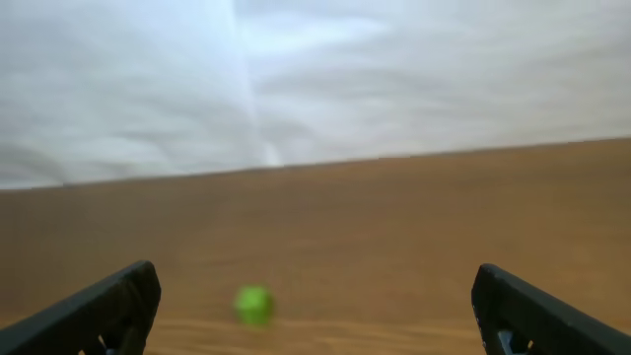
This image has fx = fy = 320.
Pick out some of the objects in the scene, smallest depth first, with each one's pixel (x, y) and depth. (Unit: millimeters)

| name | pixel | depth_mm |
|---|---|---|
| green cube | [253, 305] | 323 |
| white sheet | [91, 90] | 613 |

